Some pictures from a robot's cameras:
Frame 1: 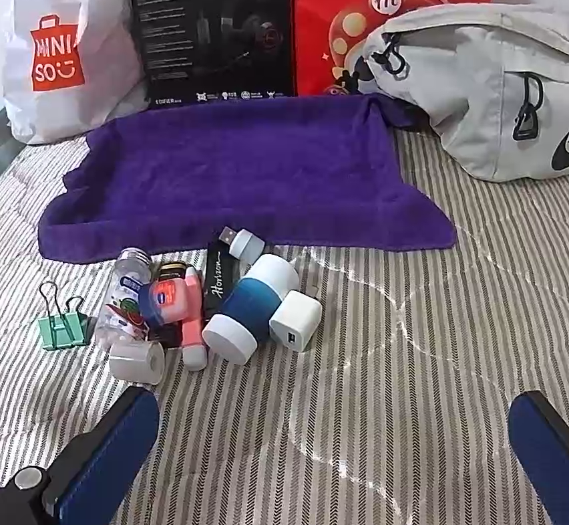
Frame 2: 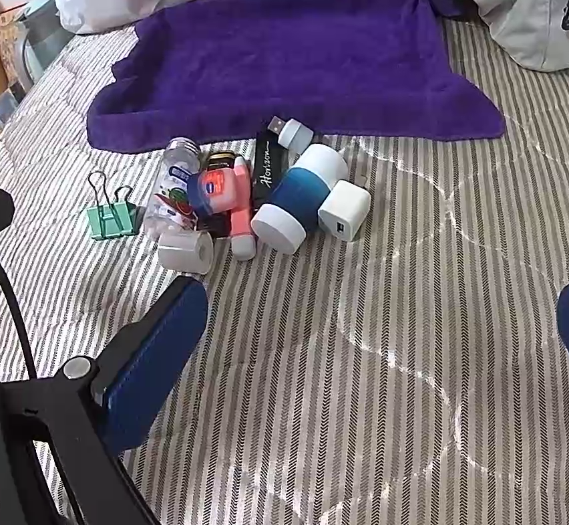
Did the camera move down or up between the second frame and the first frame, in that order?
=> Up
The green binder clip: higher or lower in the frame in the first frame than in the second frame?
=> Lower
